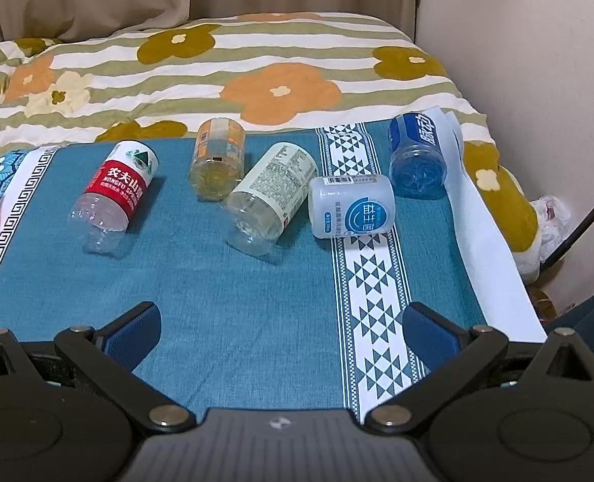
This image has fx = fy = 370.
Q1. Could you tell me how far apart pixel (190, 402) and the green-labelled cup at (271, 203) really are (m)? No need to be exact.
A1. ~0.18 m

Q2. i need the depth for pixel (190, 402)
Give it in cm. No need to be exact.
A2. Looks like 27 cm.

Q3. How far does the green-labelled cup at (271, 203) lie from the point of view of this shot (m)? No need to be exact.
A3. Around 0.33 m.

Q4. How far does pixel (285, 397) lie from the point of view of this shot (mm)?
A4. 279 mm from the camera.

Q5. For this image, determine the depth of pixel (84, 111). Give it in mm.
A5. Pixel (84, 111) sits about 855 mm away.

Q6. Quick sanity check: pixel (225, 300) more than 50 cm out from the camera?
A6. No

